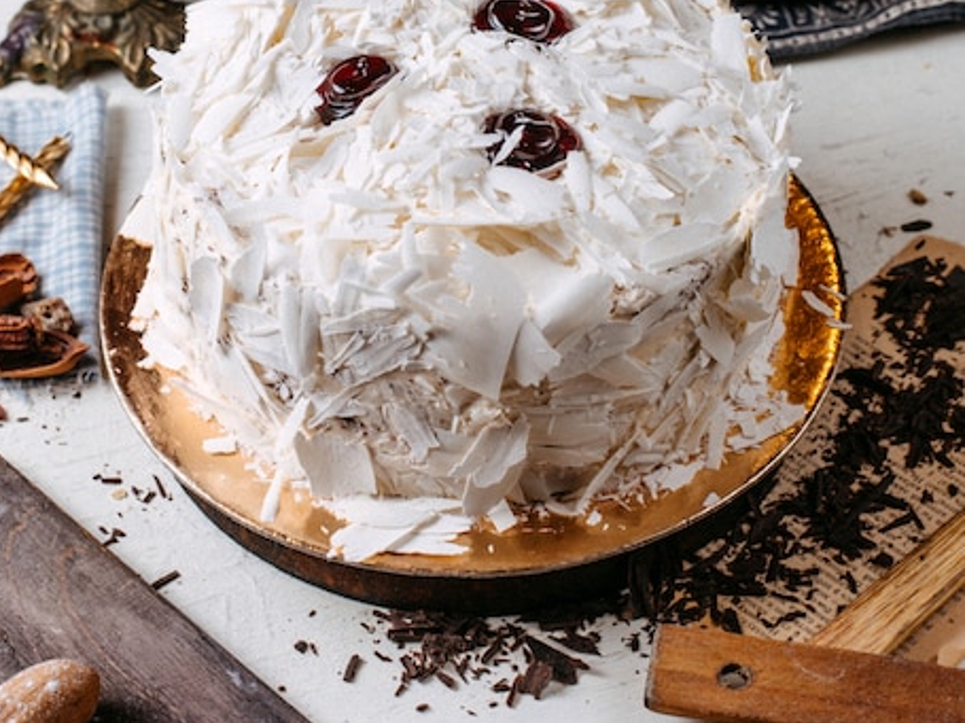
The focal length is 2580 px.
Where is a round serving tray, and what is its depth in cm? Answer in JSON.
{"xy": [484, 550], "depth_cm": 74.2}
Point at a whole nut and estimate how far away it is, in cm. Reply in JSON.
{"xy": [39, 709], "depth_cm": 72.7}
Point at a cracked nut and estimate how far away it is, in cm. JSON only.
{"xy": [20, 348], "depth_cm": 85.2}
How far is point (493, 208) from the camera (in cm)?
72.1
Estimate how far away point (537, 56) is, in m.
0.765
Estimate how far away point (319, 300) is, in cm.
71.7
